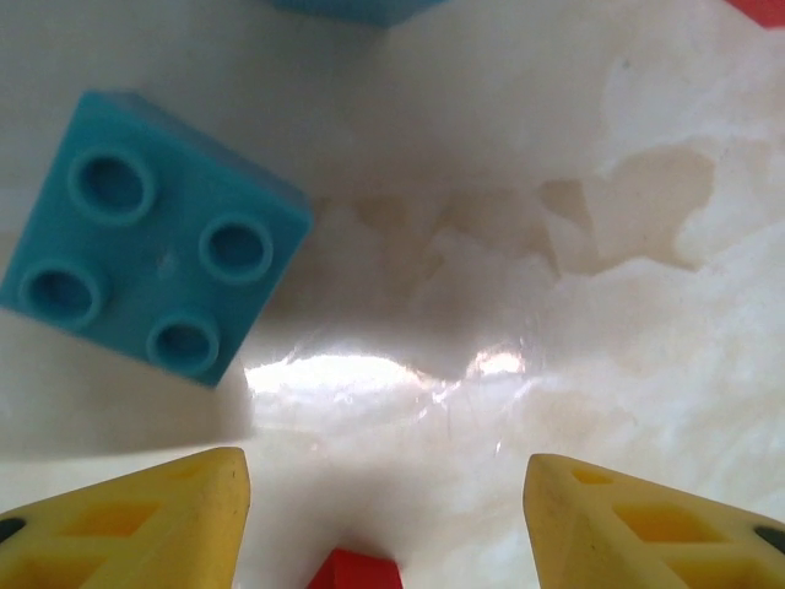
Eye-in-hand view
Prompt: Which of the square blue brick at (160, 242) or the red lego at (347, 569) would a ball rolled straight from the camera at constant speed take longer to hit, if aimed at each in turn?
1. the red lego 2. the square blue brick
Response: 1.

Prompt: Pushing it toward the image centre, which direction does the square blue brick at (160, 242) go: left or right?
1. left 2. right
Response: 2.

Prompt: Which side of the square blue brick at (160, 242), left or right in the camera view, faces away from the red lego at (347, 569)?
1. left 2. right
Response: 1.

Prompt: Suppose the red lego at (347, 569) and the square blue brick at (160, 242) traded spots. Would the red lego at (347, 569) then be nearer the camera than the square blue brick at (160, 242)?
1. no 2. yes
Response: 2.

